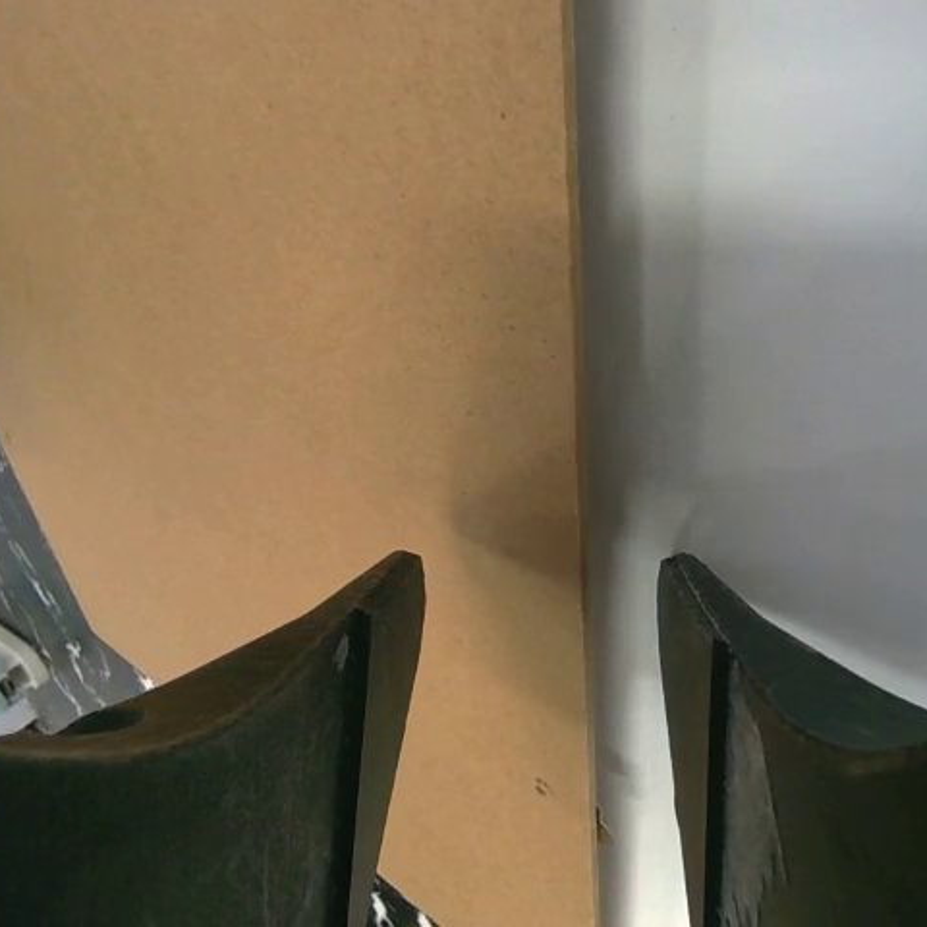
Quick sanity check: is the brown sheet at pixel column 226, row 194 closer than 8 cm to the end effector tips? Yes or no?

No.

